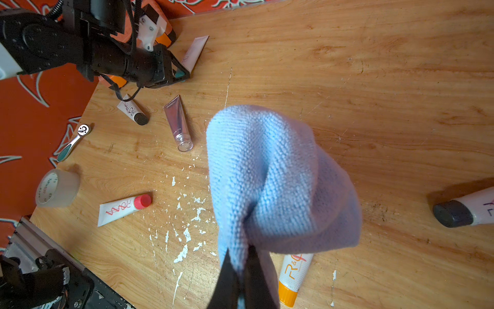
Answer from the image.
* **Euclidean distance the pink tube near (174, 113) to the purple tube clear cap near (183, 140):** 0.09 m.
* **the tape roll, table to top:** 0.05 m.
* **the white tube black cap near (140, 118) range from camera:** 0.46 m.
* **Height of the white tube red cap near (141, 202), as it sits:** 0.03 m.
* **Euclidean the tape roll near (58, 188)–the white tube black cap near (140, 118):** 0.28 m.
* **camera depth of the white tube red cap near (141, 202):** 0.37 m.
